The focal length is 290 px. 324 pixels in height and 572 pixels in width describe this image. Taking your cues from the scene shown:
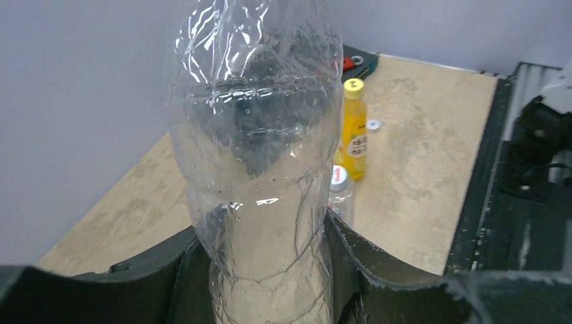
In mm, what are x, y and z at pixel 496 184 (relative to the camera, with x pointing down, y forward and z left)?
(40, 541, -389)

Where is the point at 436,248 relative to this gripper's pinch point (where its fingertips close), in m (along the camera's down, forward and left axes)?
(0.120, 0.343, -0.256)

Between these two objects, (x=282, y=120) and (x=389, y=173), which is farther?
(x=389, y=173)

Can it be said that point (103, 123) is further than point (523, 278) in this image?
Yes

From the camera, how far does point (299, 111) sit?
9.5 centimetres

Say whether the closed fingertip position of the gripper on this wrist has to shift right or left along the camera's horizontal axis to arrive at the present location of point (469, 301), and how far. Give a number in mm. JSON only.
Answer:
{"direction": "right", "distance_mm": 28}

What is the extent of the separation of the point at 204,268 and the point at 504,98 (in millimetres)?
799

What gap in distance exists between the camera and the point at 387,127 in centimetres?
66.4

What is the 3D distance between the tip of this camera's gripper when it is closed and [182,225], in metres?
0.50

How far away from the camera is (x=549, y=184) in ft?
1.70

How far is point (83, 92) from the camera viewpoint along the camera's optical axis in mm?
575

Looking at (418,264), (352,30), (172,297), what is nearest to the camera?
(172,297)

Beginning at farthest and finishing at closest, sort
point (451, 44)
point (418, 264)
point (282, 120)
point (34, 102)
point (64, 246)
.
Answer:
point (451, 44)
point (64, 246)
point (34, 102)
point (418, 264)
point (282, 120)

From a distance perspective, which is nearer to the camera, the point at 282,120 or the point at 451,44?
the point at 282,120

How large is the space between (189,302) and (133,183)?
68.7cm

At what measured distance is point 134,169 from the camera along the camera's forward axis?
0.71 m

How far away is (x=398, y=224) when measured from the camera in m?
0.53

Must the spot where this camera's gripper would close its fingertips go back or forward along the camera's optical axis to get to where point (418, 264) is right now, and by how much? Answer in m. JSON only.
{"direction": "forward", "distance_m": 0.332}

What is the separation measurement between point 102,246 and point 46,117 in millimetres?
270

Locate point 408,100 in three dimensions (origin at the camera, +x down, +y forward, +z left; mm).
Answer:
(-151, 704, -288)

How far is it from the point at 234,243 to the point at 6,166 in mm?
632

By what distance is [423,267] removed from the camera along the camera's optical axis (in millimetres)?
477

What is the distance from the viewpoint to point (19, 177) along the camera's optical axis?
1.736 feet

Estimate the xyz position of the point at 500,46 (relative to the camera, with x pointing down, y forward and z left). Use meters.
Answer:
(-0.287, 0.710, -0.519)

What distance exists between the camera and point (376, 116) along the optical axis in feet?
2.26

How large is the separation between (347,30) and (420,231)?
25.73 inches

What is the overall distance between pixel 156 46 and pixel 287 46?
70.0 cm
